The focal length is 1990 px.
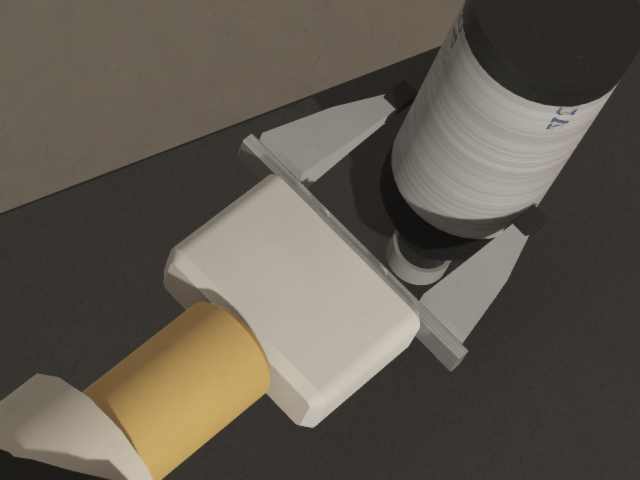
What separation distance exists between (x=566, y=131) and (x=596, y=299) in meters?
0.194

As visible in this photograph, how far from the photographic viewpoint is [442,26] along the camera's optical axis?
1.810 metres

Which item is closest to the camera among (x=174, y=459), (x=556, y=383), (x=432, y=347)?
(x=174, y=459)

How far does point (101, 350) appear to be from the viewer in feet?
3.170

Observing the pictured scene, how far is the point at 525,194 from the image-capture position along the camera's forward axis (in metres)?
0.828

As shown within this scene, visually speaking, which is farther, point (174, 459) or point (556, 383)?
point (556, 383)

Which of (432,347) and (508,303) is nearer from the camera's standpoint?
(432,347)

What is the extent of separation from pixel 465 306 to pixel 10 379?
0.267 metres

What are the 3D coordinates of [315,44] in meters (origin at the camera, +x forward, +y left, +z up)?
(1.812, 0.004, 0.178)

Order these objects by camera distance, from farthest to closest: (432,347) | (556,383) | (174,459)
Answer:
(556,383)
(432,347)
(174,459)

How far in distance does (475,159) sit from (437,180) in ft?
0.098

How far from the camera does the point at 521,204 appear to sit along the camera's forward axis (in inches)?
32.93

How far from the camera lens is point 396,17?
1815 mm

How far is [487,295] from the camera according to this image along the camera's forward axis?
81.1cm

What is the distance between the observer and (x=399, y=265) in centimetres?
93.0

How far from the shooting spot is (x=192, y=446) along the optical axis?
75.4cm

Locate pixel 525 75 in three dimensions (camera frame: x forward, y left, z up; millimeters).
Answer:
(751, -78, 62)

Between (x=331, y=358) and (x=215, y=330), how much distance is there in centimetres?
4.8

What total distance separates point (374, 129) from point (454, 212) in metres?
0.050

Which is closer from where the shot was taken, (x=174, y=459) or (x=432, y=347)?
(x=174, y=459)

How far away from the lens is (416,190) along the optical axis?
0.847 m

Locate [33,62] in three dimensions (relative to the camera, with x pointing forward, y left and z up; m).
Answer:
(1.821, 0.263, 0.163)

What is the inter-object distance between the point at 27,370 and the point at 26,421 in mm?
254
